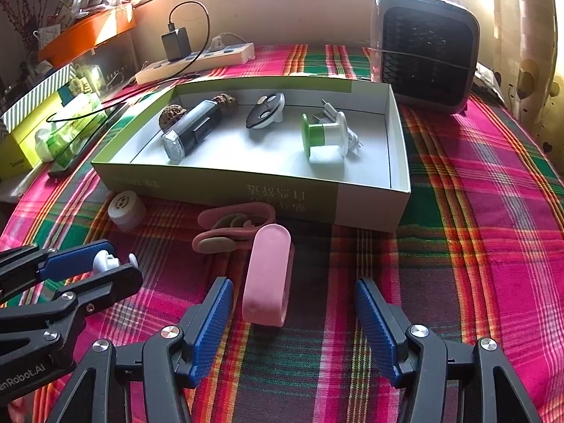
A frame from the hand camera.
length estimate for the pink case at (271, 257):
1.9 inches
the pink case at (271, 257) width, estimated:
0.8 inches
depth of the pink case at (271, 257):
4.5 inches
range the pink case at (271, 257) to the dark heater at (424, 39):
9.5 inches
